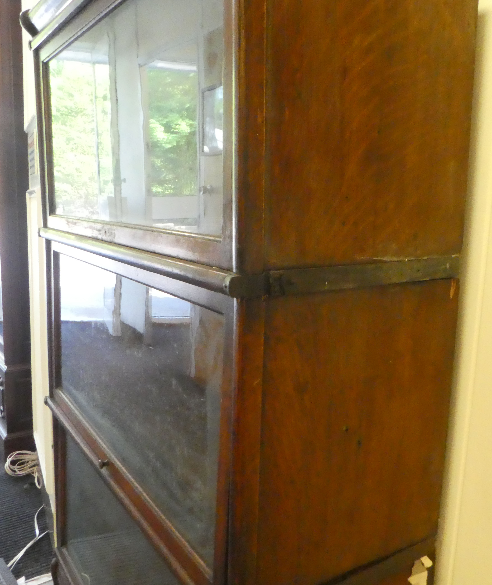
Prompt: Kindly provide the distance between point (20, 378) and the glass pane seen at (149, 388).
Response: About 151.0 centimetres

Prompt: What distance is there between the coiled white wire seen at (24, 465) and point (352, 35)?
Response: About 196.5 centimetres

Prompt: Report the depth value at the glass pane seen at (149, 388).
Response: About 120.3 centimetres

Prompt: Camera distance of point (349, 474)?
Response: About 109.3 centimetres

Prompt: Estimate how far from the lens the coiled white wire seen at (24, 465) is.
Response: About 251.1 centimetres

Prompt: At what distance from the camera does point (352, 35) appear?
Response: About 98.3 centimetres

